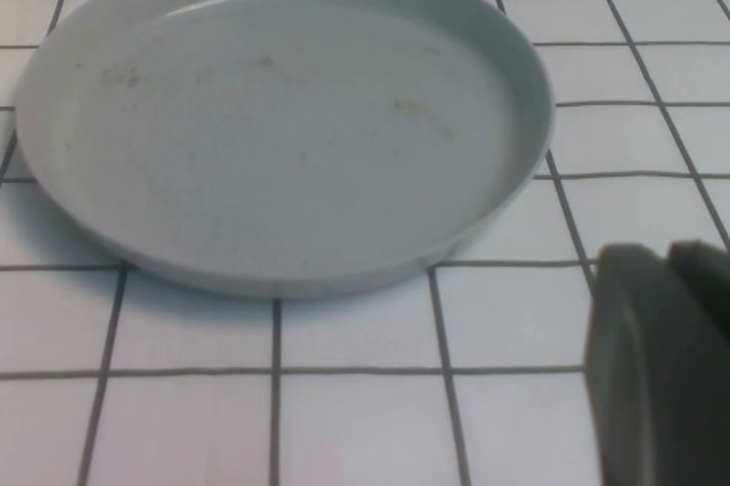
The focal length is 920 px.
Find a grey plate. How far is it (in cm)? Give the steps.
Location: (290, 110)
Endpoints: (17, 123), (552, 123)
Size in pixels = 552 - 17 = 535 px
Real size ≈ 19.0 cm
Distance = focal length * real size / size in pixels = 920 * 19.0 / 535 = 32.7 cm
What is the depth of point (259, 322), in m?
0.284
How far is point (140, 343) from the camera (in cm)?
27.8
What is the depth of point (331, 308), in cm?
28.9
